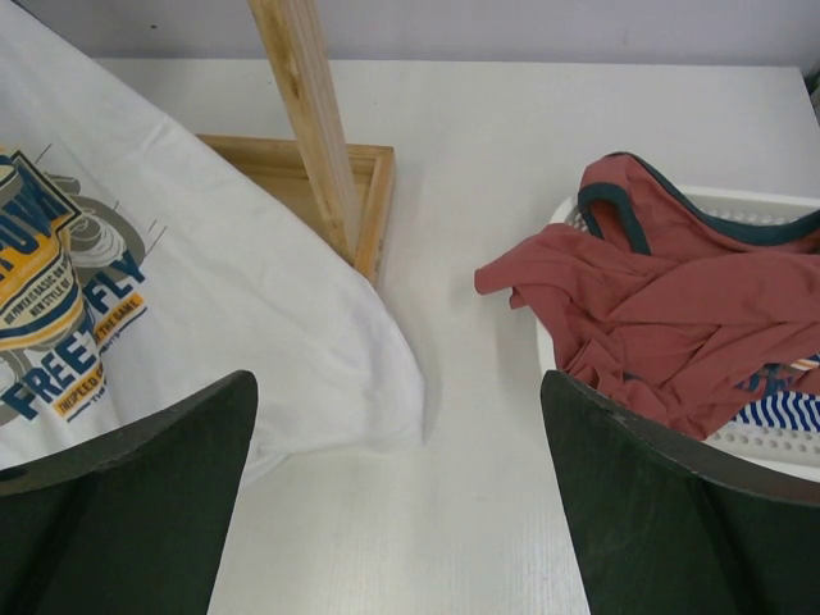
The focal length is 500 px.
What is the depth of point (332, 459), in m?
0.45
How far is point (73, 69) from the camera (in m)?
0.38
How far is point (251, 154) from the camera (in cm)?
54.4
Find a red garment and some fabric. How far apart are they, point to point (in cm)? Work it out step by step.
Red garment: at (670, 326), depth ~ 43.7 cm
Fabric: at (203, 278), depth ~ 45.1 cm
Offset across the image ~ 41.7 cm
Depth offset = 45.1 - 43.7 = 1.4 cm
Distance = sqrt(offset across the image**2 + depth offset**2) = sqrt(41.7**2 + 1.4**2) = 41.7 cm
